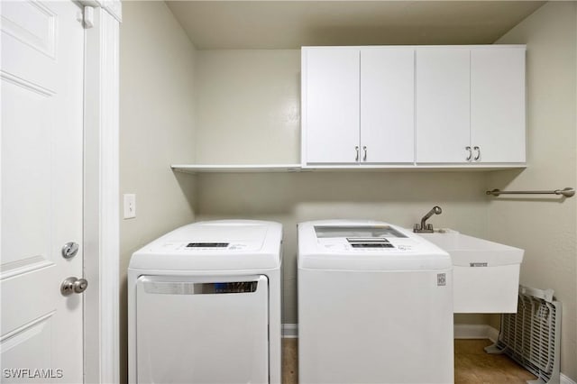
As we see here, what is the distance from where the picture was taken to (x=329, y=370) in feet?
3.69

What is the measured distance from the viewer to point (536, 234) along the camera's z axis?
5.29ft

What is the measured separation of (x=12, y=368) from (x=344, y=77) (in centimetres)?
201

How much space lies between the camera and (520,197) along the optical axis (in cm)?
172

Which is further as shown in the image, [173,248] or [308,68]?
[308,68]

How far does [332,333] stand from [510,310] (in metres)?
1.03

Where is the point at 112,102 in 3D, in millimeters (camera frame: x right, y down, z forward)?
(-756, -385, 1058)

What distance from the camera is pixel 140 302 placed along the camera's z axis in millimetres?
1045

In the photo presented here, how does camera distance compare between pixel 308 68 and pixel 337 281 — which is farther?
pixel 308 68

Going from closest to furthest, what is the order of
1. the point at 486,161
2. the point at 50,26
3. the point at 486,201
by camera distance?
1. the point at 50,26
2. the point at 486,161
3. the point at 486,201

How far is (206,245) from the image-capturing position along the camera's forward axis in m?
1.19

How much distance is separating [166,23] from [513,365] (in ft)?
10.4

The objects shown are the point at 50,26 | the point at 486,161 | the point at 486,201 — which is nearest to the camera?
the point at 50,26

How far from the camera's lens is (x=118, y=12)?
1.08 m

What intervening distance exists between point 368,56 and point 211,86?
1.24 metres

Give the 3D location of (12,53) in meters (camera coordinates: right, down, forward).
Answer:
(-0.86, -0.43, 0.77)

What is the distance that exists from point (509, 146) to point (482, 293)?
979 mm

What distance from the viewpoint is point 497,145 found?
1625 mm

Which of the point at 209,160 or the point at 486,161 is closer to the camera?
the point at 486,161

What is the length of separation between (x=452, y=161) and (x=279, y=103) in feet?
4.40

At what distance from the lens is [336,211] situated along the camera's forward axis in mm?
2053

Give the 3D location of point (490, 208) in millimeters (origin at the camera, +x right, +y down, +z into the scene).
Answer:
(1634, 135, 1990)

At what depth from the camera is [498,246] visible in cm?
152
